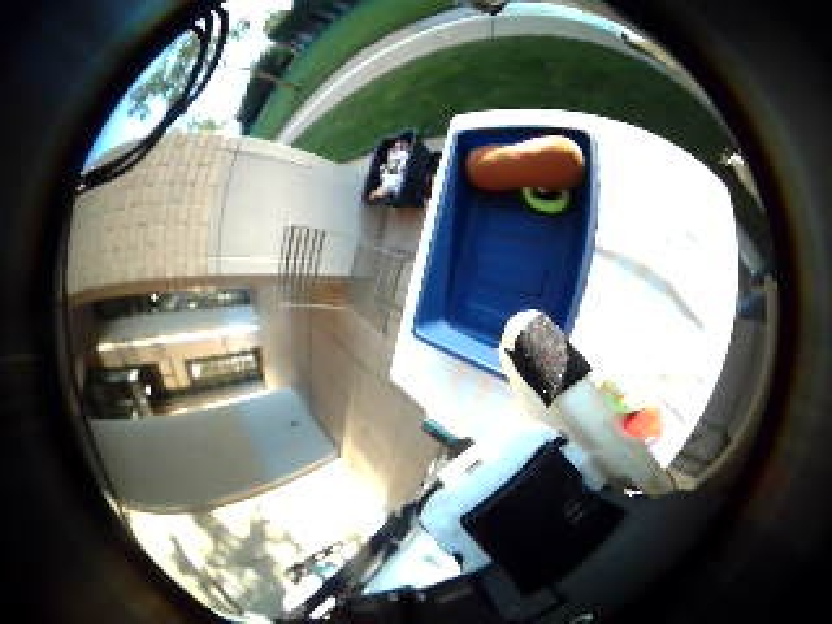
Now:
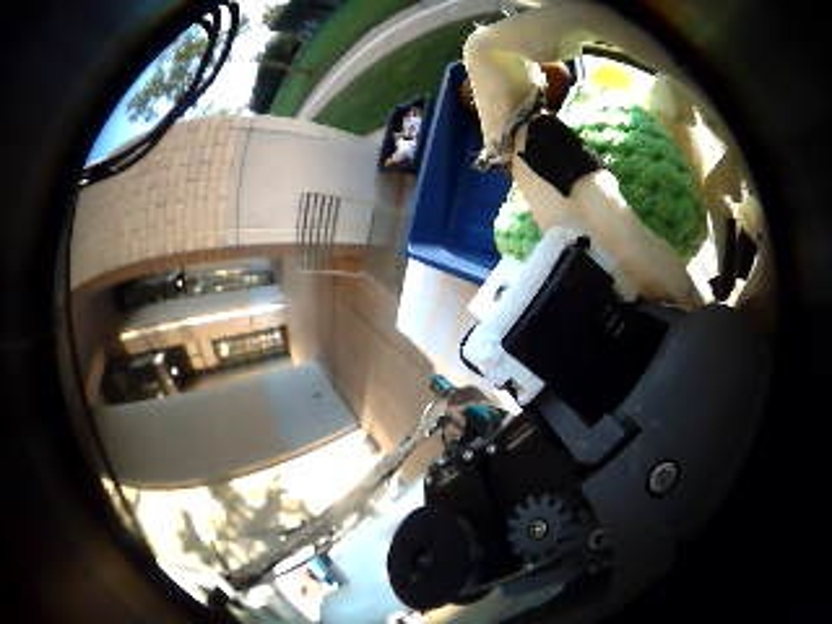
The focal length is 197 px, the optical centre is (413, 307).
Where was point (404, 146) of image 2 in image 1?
[389, 180]
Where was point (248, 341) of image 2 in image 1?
[220, 363]
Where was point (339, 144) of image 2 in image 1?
[323, 173]
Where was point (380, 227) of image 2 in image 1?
[362, 260]
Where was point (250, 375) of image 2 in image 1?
[225, 399]
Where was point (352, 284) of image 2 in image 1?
[332, 314]
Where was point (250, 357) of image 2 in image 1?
[223, 380]
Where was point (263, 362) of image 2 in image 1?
[237, 386]
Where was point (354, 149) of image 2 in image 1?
[338, 180]
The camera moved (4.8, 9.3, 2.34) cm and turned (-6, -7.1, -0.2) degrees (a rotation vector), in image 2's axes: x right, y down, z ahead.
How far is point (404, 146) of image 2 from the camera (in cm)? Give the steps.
Same point in image 1: (389, 180)
Lens distortion: too large to triangulate
Depth by eye ≈ 105.7 cm
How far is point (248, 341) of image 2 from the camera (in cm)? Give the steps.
Same point in image 1: (220, 363)
Lens distortion: too large to triangulate
Depth by eye ≈ 360.0 cm
